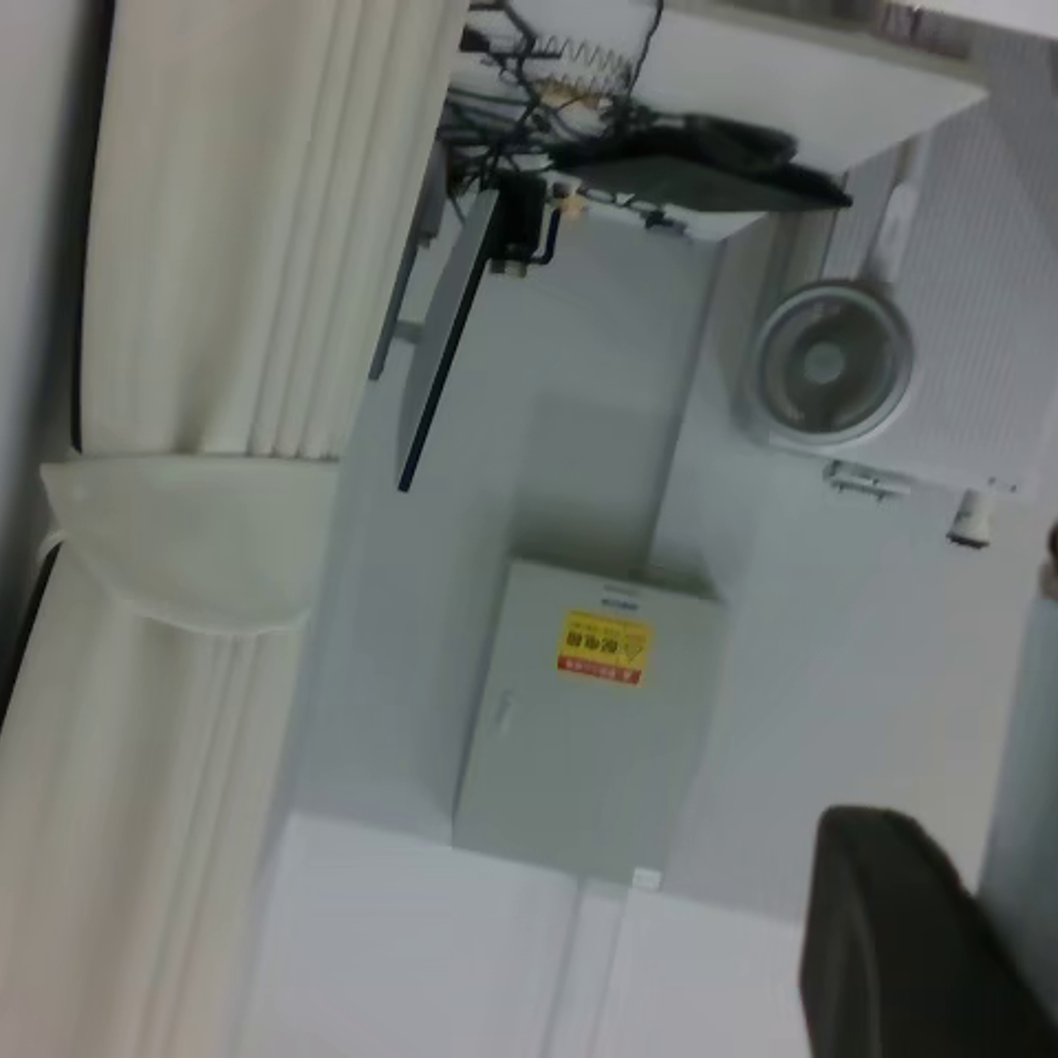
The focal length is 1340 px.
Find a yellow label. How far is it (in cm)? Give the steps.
Position in the image: (600, 649)
Edges: (562, 639), (646, 656)
Size in pixels = √((646 − 562)² + (656 − 639)²) = 86 px
Physical size ≈ 18.2 cm
Depth = focal length × physical size / size in pixels = 1340 × 18.2 / 86 = 283.6 cm
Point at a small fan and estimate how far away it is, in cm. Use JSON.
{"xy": [832, 358], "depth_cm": 249.7}
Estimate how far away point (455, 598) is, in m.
2.92
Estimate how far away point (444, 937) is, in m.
3.00
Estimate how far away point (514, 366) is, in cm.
286.5
